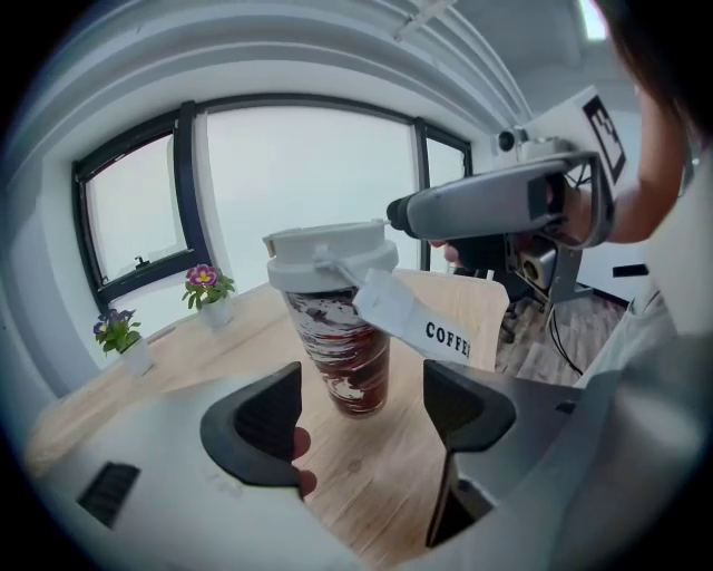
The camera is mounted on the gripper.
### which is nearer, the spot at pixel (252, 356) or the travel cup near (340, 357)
The travel cup near (340, 357) is closer to the camera.

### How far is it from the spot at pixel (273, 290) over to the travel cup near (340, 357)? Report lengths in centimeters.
My estimate is 49.9 cm.

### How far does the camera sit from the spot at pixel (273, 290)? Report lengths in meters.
Roughly 0.521 m from the viewpoint.

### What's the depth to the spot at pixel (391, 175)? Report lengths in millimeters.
About 1190 mm from the camera.

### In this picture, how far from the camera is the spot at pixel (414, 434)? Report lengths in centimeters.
13.0 cm from the camera.

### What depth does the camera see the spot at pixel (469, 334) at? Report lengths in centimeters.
About 25.1 cm.

